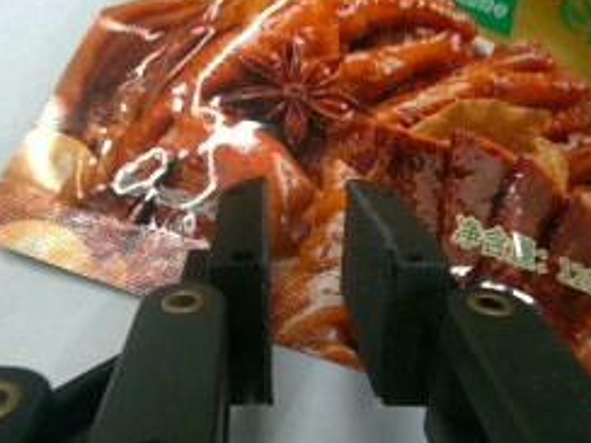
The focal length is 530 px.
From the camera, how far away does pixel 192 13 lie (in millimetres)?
141

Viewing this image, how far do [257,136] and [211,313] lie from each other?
0.061 meters

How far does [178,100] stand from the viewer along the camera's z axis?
0.413 feet

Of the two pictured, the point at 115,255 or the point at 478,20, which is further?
the point at 478,20

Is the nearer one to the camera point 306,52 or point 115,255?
point 115,255

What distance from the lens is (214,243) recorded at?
0.267 ft

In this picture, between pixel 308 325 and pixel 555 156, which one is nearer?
pixel 308 325

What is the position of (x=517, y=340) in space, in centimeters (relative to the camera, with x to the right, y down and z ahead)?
(2.7, 1.5, 6.6)

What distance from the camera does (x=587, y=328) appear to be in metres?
0.114

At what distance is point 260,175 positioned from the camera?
0.383ft

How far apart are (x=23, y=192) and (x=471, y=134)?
105 millimetres

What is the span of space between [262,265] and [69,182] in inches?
2.42

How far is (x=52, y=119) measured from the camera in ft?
0.405

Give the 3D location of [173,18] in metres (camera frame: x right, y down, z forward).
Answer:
(-0.033, -0.054, 0.140)

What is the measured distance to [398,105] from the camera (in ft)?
0.428

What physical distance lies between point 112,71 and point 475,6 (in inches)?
3.98

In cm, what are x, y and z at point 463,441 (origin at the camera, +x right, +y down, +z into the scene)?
(2.2, 3.0, 7.0)

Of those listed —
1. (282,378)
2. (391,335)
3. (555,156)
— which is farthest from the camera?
(555,156)

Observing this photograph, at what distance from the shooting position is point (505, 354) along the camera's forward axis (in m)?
0.063

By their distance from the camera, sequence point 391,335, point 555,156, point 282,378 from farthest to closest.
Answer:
point 555,156
point 282,378
point 391,335

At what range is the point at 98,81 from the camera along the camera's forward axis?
5.07 inches

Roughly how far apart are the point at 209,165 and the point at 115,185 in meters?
0.021

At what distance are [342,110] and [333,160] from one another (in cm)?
1.5
